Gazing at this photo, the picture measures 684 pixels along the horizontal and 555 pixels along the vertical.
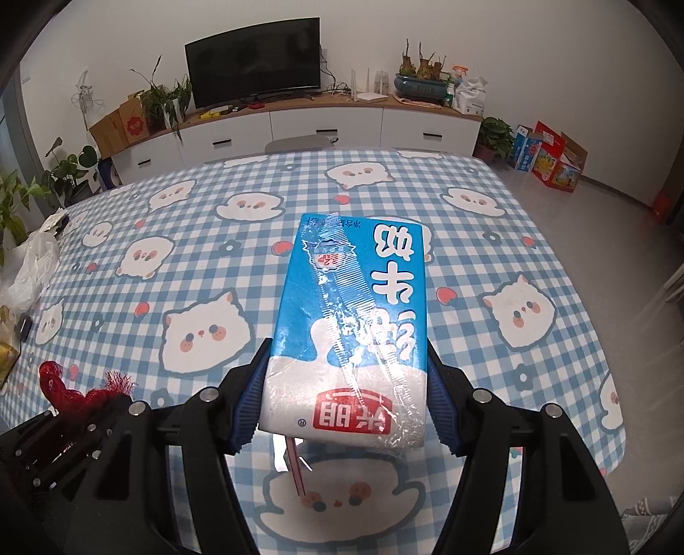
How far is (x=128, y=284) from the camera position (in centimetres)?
26.0

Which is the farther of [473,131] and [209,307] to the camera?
[473,131]

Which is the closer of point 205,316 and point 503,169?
point 205,316

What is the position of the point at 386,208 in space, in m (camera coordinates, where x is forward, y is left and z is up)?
(0.350, -0.051, 0.095)

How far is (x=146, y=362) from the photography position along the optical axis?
0.659 feet

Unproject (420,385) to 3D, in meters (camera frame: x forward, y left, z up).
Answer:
(0.095, -0.028, -0.042)

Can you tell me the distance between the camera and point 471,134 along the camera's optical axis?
124.0 cm

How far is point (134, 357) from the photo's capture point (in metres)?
0.20

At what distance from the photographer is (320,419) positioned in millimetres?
88

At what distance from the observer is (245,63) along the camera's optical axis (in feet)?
3.13

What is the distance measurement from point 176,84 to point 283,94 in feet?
2.32

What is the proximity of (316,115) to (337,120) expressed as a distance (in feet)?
0.35

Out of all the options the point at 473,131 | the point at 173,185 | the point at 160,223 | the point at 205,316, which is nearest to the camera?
the point at 205,316

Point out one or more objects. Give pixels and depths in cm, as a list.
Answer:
- blue milk carton [355,312]: 11.0 cm

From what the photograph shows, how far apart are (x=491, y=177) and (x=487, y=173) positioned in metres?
0.02

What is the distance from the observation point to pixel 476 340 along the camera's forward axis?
9.05 inches

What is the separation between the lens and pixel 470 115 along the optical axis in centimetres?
114.9

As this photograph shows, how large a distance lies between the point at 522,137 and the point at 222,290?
2.00 metres
